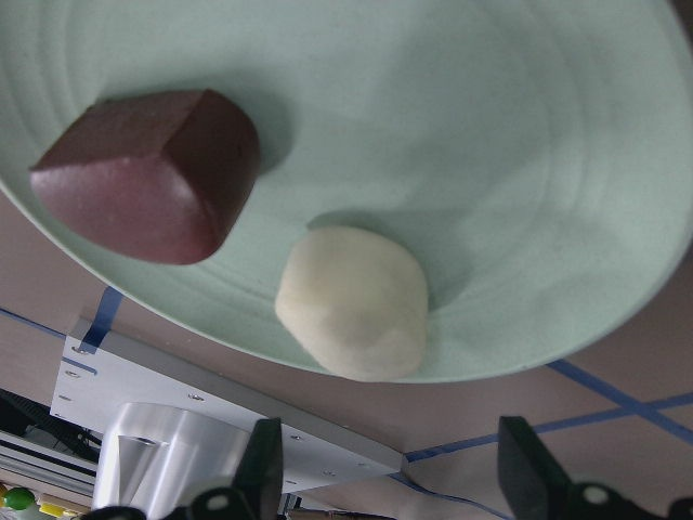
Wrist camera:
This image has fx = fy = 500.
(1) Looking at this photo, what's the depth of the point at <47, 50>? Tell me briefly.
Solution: 13.6 centimetres from the camera.
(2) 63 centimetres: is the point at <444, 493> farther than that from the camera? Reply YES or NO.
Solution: NO
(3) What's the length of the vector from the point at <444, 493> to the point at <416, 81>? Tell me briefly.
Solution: roughly 41.3 centimetres
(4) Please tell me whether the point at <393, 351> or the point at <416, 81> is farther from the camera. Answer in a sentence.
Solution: I think the point at <393, 351>.
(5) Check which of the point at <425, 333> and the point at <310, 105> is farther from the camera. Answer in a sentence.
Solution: It would be the point at <425, 333>.
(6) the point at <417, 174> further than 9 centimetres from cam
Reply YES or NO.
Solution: YES
